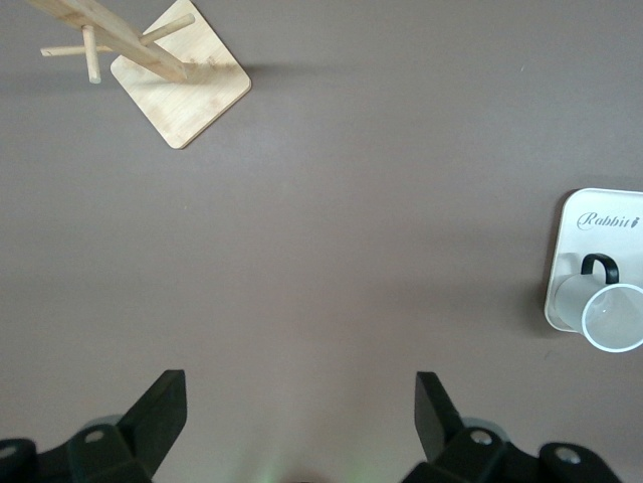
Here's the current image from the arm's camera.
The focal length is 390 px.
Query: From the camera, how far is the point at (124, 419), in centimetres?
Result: 11.6 cm.
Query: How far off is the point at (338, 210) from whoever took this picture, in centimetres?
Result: 60.7 cm.
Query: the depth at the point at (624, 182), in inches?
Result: 22.5 in.
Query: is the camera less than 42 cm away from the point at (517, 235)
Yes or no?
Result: No.
